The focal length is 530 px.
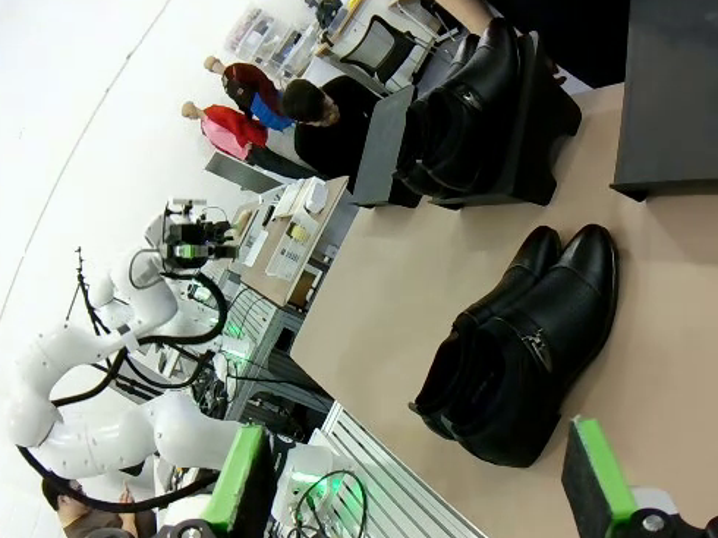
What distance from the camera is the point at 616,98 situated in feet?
2.087

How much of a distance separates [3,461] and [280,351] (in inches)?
126.90

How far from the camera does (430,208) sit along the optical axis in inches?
38.74

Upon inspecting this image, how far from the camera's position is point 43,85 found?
4.165 meters

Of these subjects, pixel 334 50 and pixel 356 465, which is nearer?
pixel 356 465

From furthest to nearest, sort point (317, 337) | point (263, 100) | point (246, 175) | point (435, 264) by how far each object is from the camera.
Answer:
point (263, 100) > point (246, 175) > point (317, 337) > point (435, 264)

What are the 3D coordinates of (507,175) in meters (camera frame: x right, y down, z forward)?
(0.191, -0.123, 0.663)

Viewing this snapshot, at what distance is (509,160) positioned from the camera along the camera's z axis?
66.6 cm

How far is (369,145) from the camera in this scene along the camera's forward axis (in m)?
1.153

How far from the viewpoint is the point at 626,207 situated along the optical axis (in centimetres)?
53.8

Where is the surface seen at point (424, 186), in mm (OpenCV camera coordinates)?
(94, -120, 763)

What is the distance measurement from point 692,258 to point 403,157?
0.465 meters

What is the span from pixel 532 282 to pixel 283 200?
2.245m

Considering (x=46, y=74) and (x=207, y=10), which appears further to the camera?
(x=207, y=10)

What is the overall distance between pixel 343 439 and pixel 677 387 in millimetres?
860

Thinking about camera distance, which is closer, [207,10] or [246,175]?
[246,175]

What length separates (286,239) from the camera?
228.0cm

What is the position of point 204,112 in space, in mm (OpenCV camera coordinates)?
(-1479, -1487, 4764)

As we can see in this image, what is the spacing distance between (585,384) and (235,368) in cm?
192.2

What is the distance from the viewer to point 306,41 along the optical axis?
15.779 feet

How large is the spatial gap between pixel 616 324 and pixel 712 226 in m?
0.138

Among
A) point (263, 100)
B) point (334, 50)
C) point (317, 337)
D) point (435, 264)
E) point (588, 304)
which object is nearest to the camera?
point (588, 304)

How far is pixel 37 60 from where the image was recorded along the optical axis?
4088 millimetres
